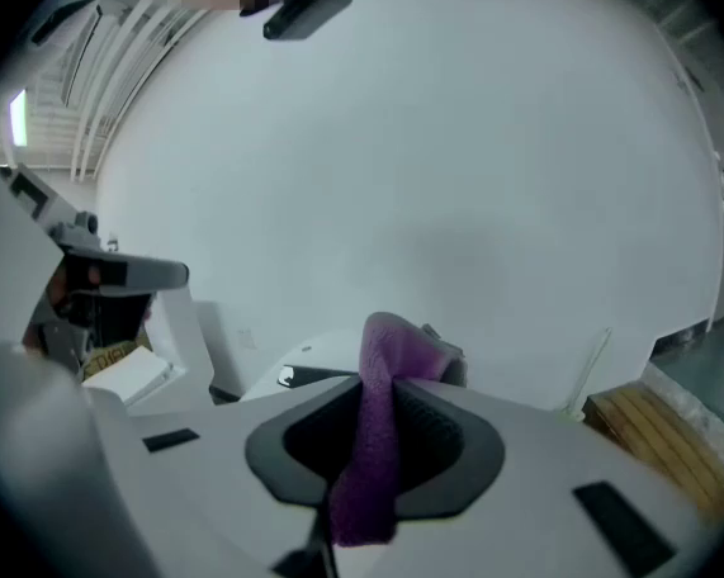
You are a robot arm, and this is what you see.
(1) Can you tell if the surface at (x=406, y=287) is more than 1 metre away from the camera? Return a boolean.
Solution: false
